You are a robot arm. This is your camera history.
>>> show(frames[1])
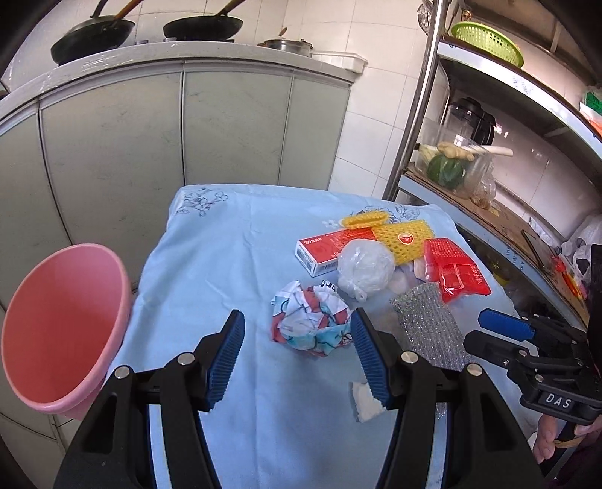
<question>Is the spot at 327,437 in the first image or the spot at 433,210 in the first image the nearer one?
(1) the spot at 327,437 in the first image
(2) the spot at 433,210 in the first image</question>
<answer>(1) the spot at 327,437 in the first image</answer>
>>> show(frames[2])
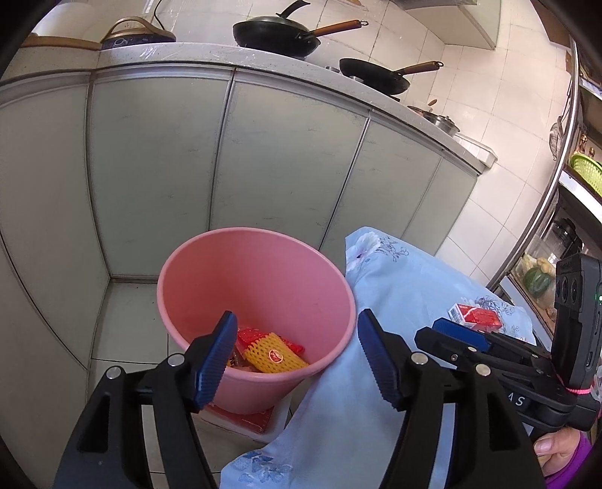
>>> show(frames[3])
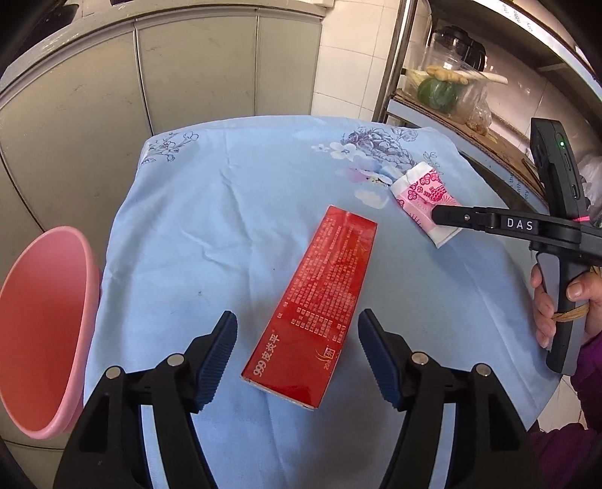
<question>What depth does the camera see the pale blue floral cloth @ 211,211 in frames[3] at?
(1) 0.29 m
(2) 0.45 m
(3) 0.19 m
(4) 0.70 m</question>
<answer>(3) 0.19 m</answer>
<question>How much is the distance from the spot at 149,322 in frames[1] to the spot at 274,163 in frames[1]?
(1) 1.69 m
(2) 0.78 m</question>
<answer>(2) 0.78 m</answer>
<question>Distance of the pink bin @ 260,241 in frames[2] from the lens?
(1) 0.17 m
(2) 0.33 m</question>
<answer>(2) 0.33 m</answer>
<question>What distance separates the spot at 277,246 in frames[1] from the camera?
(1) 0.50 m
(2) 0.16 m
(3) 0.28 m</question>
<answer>(3) 0.28 m</answer>
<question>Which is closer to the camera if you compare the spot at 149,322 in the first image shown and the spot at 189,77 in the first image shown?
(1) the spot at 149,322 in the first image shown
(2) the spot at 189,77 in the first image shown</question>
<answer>(1) the spot at 149,322 in the first image shown</answer>
